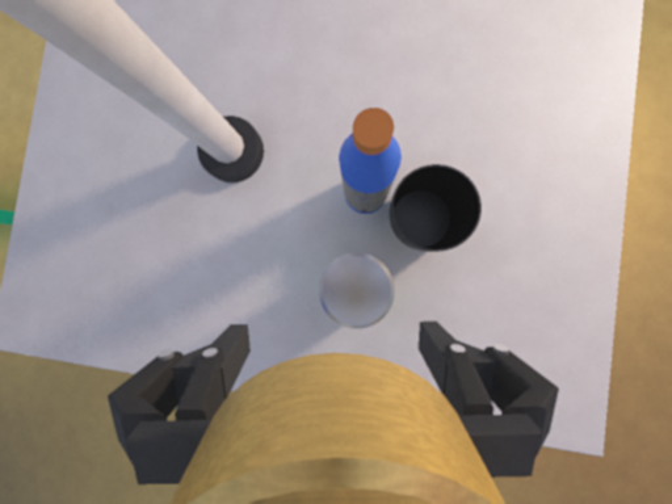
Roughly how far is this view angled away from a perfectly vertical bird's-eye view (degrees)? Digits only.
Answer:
5
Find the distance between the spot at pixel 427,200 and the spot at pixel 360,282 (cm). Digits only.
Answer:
17.5
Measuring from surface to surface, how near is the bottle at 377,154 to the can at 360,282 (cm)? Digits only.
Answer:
5.8
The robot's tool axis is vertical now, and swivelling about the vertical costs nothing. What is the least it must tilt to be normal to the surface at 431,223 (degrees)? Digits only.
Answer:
0
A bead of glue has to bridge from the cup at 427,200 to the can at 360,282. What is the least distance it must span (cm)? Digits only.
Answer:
3.7
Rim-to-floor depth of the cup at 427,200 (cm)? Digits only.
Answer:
7.2
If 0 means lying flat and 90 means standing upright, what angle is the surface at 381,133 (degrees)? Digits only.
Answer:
0
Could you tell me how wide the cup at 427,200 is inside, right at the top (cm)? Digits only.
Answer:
9.1
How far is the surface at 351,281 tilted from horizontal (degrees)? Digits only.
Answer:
0
